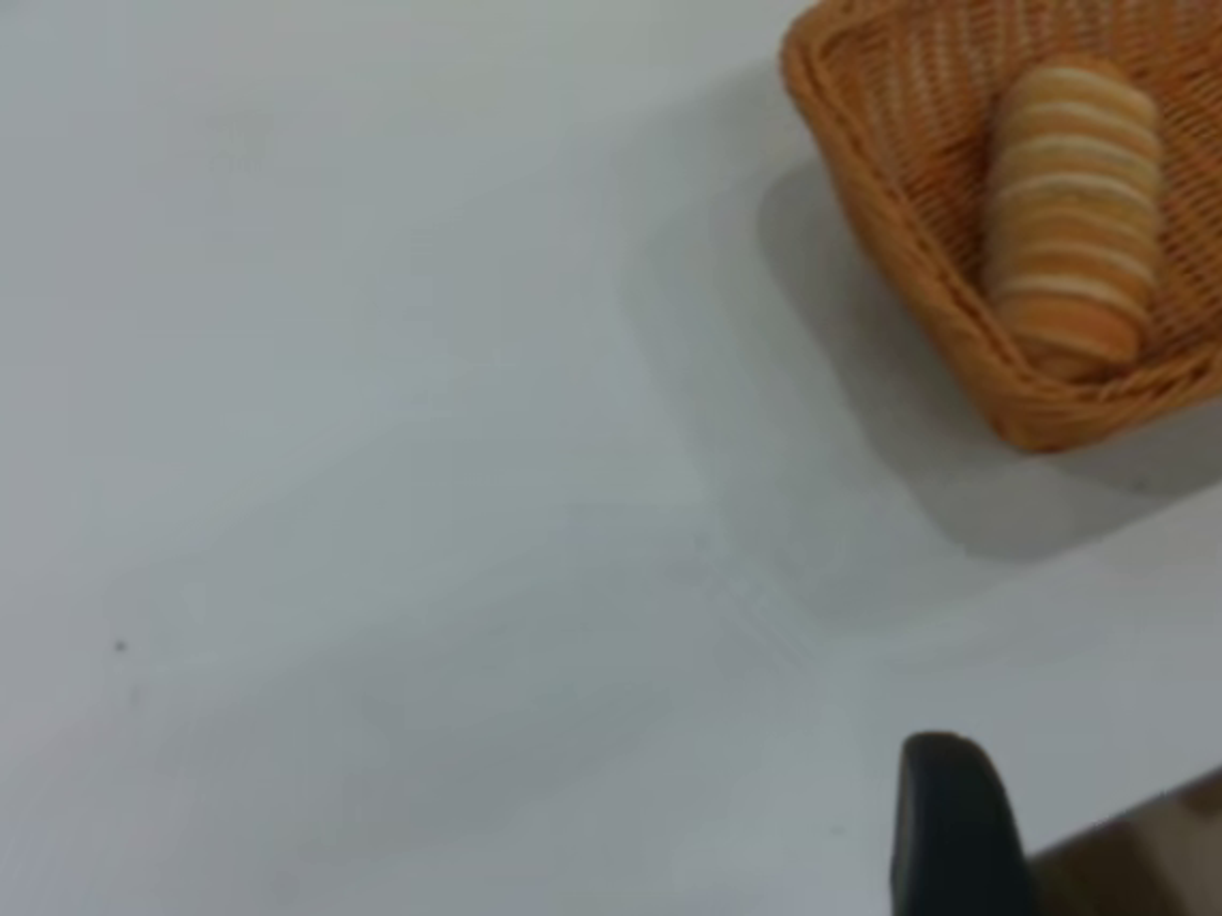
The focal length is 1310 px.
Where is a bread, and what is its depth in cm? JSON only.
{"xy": [1075, 215], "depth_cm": 47.8}
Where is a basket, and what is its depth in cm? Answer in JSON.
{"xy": [857, 174], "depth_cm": 46.0}
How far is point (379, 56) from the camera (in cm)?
62.6
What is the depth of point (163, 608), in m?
0.47
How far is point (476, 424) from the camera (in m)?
0.51
